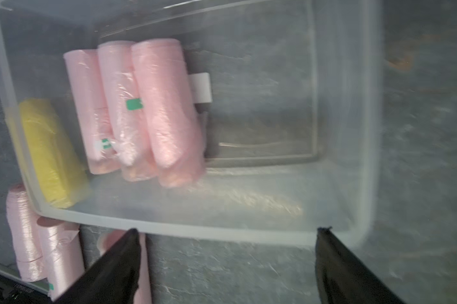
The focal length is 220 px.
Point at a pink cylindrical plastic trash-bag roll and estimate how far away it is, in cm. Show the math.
Pixel: (175, 133)
Opposite edges: (146, 117), (194, 106)
Span in pixels = √((194 - 146)² + (117 - 106)²) = 49 px
Real span ≈ 4.8 cm
Depth = focal length × real span / span in pixels = 220 × 4.8 / 49 = 21.6 cm
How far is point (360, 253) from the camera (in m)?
0.226
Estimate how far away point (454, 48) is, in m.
0.175
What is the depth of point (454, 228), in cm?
19.8
